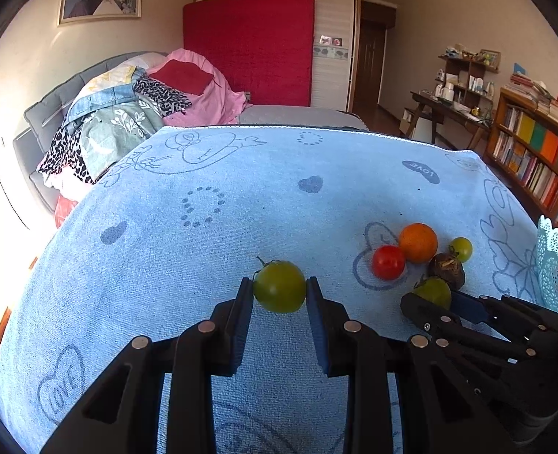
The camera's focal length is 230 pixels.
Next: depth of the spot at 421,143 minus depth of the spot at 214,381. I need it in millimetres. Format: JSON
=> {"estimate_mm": 317}
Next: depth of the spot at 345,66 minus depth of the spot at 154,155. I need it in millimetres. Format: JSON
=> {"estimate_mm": 2173}
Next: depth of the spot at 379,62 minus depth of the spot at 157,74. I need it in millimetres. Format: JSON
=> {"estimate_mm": 2639}
